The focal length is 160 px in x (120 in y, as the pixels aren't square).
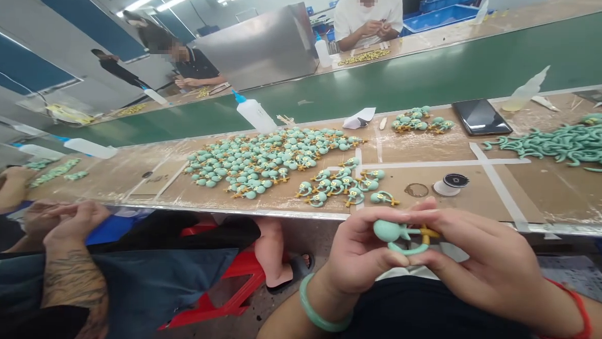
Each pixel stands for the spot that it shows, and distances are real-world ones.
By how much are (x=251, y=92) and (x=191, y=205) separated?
3.522ft

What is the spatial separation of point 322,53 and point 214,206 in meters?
1.164

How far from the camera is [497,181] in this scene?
0.247m

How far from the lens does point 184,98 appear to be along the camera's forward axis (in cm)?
162.1

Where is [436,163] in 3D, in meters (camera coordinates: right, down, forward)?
(0.296, -0.017, 0.312)

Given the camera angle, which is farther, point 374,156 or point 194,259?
point 194,259

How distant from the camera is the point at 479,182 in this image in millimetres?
257

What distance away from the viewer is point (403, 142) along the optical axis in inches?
14.98

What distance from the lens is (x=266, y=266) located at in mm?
780

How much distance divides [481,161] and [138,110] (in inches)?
104.74

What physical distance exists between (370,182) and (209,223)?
102.5cm

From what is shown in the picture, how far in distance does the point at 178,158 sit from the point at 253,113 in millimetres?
466

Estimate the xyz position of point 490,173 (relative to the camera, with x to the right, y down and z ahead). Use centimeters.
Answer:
(36.2, 1.0, 25.8)

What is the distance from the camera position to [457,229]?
0.364ft

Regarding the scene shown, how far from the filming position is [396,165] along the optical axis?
34.2 centimetres

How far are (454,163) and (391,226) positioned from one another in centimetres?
31.3

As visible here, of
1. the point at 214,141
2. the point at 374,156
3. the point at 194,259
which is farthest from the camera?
the point at 214,141

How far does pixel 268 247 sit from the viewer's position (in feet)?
2.375

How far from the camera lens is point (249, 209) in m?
0.437

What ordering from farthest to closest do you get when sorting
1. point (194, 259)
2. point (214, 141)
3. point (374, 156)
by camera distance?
point (214, 141) > point (194, 259) > point (374, 156)

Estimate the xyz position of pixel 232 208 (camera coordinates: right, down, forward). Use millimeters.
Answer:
(-174, 133, 461)
